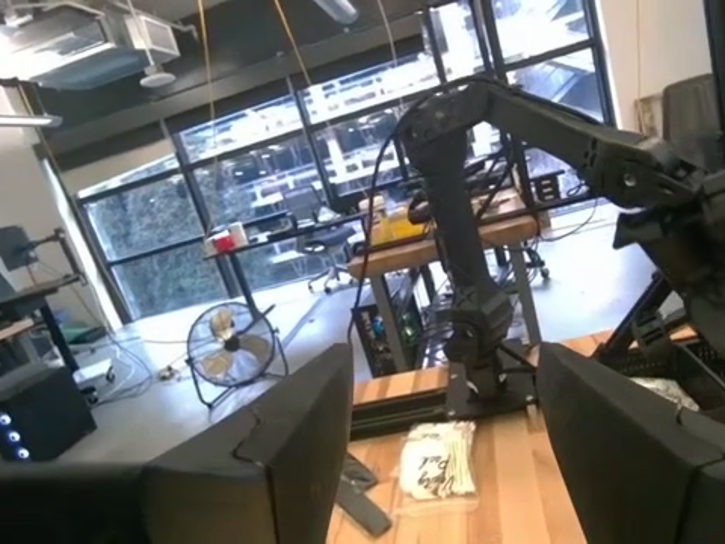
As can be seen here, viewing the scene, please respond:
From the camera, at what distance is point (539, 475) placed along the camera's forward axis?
0.53 meters

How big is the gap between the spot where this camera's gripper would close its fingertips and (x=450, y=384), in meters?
0.65

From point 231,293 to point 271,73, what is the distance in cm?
209.6

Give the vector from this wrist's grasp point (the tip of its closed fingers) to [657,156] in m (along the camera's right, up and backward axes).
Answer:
(0.244, 0.124, -0.306)

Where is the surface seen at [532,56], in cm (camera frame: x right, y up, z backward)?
(145.5, 184.2, -405.8)

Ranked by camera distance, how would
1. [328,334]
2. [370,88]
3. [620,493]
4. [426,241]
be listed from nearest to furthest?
[620,493]
[426,241]
[328,334]
[370,88]

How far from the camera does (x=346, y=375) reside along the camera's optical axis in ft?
0.30

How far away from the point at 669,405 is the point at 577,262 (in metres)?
3.95

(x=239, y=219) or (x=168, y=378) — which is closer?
(x=168, y=378)

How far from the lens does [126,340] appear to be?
4.95m

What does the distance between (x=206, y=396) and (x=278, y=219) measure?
1839mm

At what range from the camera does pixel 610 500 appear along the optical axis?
0.07 metres

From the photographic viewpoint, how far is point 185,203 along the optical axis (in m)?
4.91

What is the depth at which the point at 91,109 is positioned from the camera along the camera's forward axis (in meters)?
4.86

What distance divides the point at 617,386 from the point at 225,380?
3433mm

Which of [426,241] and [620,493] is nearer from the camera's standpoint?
[620,493]

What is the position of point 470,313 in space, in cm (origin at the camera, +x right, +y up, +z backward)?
(14.3, -5.5, -63.3)

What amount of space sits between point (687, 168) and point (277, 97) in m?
4.49

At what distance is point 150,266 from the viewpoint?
16.773 feet

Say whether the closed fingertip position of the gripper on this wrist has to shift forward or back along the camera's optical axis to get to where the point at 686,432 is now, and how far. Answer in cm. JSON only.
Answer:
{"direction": "back", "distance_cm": 4.6}

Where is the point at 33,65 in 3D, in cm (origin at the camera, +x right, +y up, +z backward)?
(-264.5, 167.0, -421.4)

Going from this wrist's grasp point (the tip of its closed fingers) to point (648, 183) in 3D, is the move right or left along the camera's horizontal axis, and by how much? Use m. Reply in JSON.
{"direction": "right", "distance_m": 0.238}

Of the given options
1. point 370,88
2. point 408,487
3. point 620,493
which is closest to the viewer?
point 620,493

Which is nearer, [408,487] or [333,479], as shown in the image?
[333,479]

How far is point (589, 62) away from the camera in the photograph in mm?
3952

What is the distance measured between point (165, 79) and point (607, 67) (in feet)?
12.77

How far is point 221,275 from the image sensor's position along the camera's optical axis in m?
4.94
